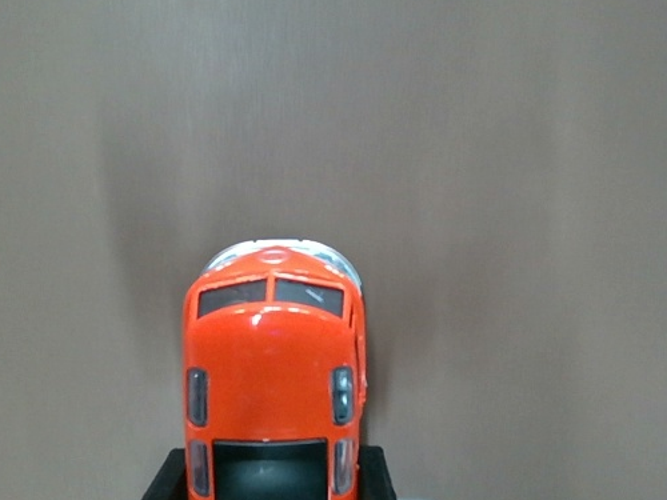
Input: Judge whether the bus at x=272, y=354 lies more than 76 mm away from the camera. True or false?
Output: True
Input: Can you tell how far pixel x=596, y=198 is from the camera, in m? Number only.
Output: 0.166
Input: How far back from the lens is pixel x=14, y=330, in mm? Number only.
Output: 159
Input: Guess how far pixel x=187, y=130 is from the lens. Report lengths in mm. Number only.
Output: 157
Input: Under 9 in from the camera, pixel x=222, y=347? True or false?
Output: True
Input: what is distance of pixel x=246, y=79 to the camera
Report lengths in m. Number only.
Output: 0.157
